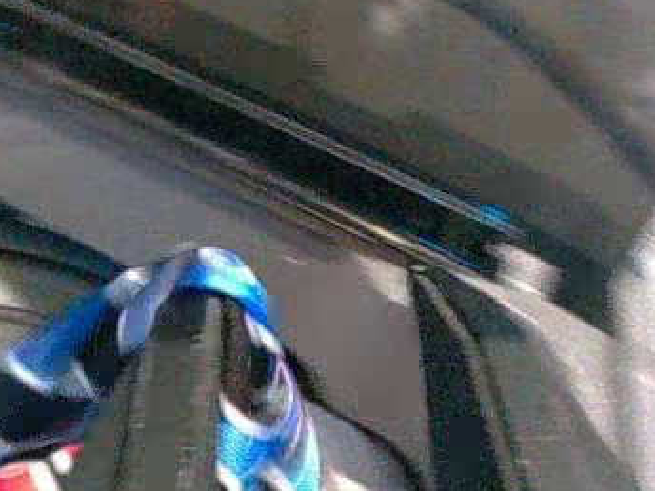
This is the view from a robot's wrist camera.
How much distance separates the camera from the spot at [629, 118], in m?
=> 0.299 m
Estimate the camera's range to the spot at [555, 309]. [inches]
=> 11.7 in
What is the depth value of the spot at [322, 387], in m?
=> 0.346 m
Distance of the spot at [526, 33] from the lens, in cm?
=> 30.0 cm
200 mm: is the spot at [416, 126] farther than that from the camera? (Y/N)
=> Y
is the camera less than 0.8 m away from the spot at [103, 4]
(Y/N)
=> Y
